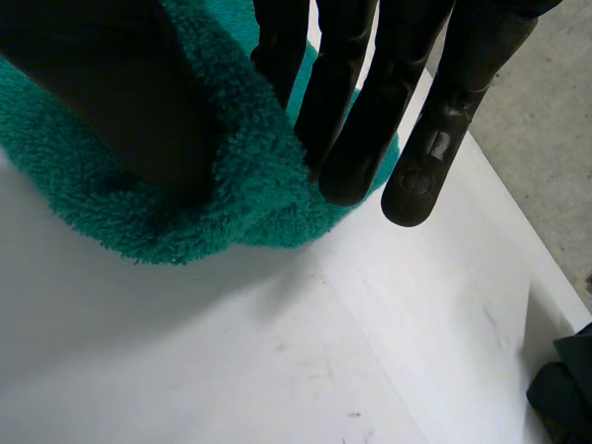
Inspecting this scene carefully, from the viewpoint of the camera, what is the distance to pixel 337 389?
16.6 cm

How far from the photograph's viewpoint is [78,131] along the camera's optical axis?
0.124 metres

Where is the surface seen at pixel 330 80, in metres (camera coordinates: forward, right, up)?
(0.133, 0.012, 0.048)

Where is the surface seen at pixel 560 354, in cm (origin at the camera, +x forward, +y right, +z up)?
(27.3, 18.3, -9.2)

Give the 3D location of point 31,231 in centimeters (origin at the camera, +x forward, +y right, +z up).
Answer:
(11.2, -7.8, -0.3)

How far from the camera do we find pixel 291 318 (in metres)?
0.167

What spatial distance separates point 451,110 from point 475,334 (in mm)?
218

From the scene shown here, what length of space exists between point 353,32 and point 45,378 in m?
0.133

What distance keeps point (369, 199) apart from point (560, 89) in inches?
18.74

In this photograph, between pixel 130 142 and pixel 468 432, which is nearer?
pixel 130 142

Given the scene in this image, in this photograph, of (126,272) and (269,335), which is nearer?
(126,272)

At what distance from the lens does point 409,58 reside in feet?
0.389

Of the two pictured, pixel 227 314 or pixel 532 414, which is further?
pixel 532 414

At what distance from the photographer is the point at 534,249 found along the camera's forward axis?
0.552 metres

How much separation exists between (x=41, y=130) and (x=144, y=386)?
0.086 meters

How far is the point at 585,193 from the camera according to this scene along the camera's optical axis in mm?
579

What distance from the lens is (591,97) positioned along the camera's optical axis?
54.6 cm

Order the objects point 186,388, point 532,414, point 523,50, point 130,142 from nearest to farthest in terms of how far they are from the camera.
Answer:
1. point 130,142
2. point 186,388
3. point 532,414
4. point 523,50

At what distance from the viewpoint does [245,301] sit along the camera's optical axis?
0.506ft

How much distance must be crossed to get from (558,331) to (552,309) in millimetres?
39

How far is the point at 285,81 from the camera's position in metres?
0.143

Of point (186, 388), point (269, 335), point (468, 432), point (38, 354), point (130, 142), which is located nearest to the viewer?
point (130, 142)

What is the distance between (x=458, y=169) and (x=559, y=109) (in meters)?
0.240
